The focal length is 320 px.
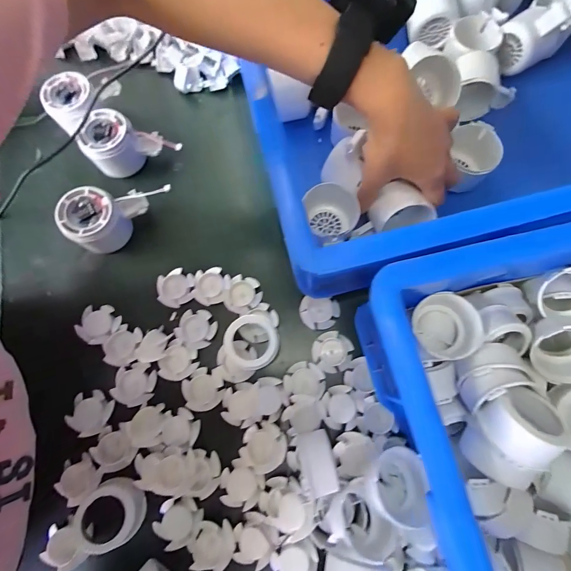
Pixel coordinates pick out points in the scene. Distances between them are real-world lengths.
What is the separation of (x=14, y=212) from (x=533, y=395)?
0.554 metres

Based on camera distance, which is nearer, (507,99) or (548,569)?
(548,569)

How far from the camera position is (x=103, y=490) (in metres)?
0.294

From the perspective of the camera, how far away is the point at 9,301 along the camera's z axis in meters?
0.367

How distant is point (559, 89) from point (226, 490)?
626 mm

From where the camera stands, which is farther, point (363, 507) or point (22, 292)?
point (22, 292)

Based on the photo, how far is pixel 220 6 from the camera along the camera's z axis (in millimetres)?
197

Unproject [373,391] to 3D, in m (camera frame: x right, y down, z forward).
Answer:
(0.087, 0.104, 0.316)

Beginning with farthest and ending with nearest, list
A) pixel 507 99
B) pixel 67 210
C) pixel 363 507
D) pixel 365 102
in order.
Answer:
pixel 507 99 → pixel 67 210 → pixel 363 507 → pixel 365 102

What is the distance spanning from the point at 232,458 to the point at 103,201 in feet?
0.954

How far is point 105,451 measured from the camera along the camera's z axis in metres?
0.313

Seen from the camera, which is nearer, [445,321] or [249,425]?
[445,321]

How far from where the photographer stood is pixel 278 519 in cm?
28.7

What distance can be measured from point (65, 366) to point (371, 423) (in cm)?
43.6

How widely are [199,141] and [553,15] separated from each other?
0.428 metres

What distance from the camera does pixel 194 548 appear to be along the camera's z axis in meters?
0.297

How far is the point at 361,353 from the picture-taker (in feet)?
1.089

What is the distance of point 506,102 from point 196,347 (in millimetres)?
462

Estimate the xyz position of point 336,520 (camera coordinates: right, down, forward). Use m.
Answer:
(0.042, 0.192, 0.263)

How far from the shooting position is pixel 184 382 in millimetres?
330

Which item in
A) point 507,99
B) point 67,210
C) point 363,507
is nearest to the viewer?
point 363,507

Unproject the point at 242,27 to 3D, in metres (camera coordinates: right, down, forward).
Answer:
(-0.027, -0.164, 0.205)

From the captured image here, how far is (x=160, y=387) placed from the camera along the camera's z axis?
0.337m
